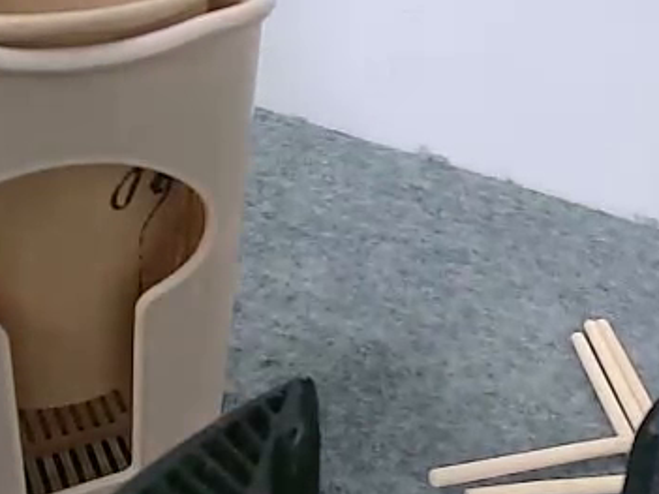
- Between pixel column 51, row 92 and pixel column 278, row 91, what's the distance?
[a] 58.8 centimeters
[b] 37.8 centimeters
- b
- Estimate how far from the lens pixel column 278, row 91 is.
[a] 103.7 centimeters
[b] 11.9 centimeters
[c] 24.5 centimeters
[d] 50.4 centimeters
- d
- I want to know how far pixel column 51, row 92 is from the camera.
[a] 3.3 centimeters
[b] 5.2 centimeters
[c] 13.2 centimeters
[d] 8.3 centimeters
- c
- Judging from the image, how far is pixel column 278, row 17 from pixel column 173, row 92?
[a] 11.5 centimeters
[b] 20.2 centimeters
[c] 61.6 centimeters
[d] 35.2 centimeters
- d
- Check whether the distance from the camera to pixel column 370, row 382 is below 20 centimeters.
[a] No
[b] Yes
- a
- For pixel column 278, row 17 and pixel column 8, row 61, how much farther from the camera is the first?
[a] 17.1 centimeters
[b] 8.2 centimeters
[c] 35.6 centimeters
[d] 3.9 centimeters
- c
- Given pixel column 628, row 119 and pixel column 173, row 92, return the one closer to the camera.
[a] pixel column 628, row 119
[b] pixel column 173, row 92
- b
